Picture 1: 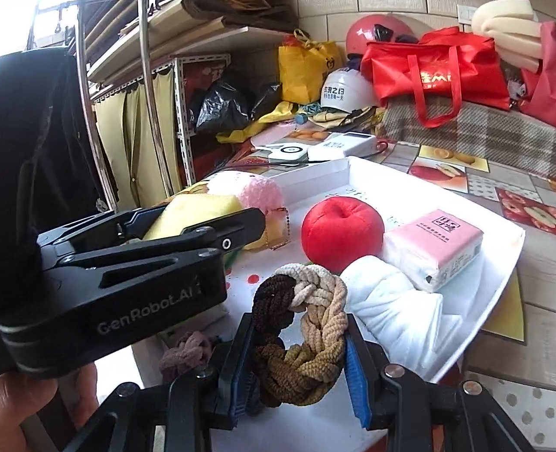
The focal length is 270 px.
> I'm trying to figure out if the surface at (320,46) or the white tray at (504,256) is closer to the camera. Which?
the white tray at (504,256)
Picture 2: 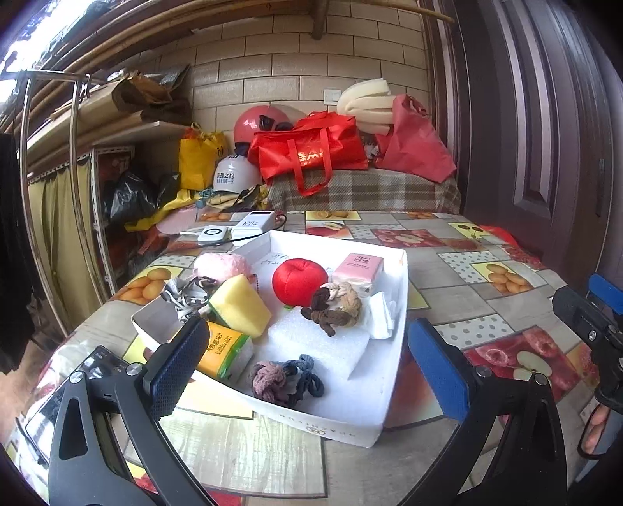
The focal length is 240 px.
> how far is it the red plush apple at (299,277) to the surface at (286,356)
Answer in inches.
around 3.7 inches
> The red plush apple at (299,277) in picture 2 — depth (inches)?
around 10.8 inches
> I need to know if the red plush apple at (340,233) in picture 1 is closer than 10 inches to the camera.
yes
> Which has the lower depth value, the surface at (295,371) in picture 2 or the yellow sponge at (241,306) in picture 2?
the surface at (295,371) in picture 2
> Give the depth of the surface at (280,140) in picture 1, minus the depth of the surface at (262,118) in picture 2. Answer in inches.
-8.0 inches
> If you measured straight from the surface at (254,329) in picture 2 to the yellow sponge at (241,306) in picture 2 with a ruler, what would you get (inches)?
around 1.1 inches
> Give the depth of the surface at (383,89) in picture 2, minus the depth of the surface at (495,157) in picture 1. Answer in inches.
8.2 inches
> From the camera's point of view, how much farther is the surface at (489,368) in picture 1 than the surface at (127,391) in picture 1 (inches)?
around 2.1 inches
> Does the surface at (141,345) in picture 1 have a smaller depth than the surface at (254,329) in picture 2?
yes
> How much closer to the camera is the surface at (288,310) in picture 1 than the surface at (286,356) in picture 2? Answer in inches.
4.4 inches
